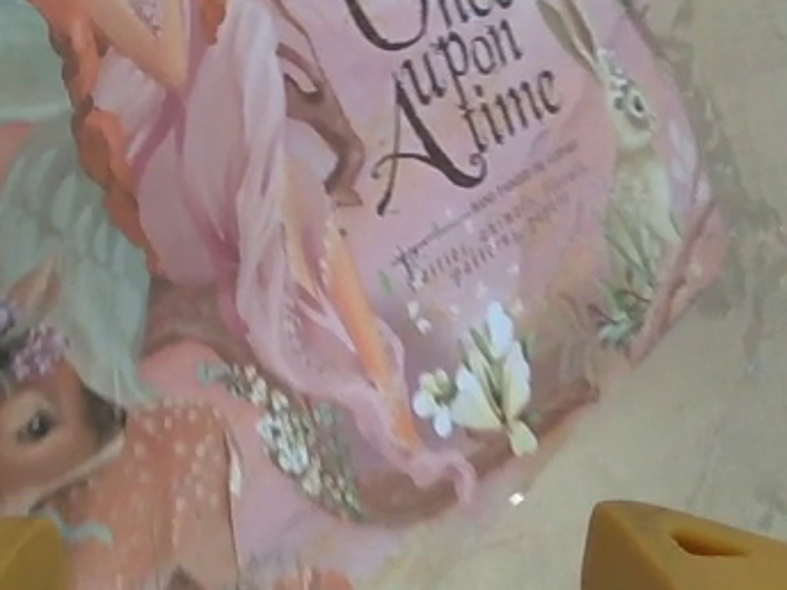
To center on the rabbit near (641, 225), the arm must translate right.
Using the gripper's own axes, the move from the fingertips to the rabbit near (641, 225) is 0.087 m right, 0.034 m down and 0.146 m forward.
